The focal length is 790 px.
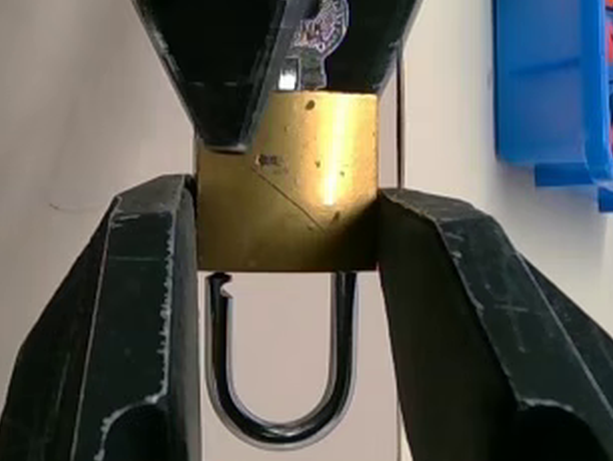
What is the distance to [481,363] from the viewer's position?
70 millimetres

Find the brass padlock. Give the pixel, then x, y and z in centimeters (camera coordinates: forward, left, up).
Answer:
(289, 207), at (10.4, 0.2, 0.3)

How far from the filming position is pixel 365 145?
0.355ft

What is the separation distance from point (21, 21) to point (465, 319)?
139 millimetres

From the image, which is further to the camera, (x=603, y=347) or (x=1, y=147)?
(x=1, y=147)

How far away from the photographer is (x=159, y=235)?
8.2cm

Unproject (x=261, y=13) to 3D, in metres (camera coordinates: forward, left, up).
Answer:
(0.081, 0.005, 0.023)

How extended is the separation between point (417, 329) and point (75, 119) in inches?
4.82

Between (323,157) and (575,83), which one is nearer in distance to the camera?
(323,157)

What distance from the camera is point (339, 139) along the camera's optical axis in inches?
4.13

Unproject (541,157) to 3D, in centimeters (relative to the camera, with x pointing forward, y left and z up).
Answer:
(40.5, -11.7, 3.7)

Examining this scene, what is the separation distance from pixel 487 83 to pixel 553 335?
0.365 m

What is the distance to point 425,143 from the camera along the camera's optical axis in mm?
347

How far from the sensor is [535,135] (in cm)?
40.8

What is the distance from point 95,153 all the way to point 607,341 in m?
0.143

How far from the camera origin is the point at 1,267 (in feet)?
0.540

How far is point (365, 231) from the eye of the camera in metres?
0.108

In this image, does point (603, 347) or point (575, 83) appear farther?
point (575, 83)
